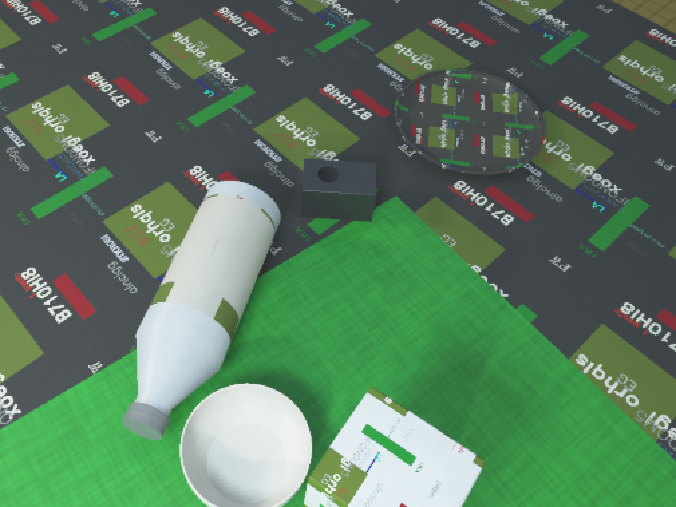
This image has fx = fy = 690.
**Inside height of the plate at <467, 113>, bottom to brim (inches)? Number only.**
0.3

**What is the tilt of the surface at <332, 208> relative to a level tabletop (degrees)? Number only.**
90

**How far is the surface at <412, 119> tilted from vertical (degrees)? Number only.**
87

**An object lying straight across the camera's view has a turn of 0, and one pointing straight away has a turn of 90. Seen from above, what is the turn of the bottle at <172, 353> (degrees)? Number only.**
75

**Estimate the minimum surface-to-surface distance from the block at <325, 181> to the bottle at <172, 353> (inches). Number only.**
1.3

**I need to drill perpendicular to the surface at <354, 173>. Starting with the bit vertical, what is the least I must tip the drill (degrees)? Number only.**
0

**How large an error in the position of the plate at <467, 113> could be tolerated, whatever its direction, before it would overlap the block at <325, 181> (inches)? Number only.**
2.5

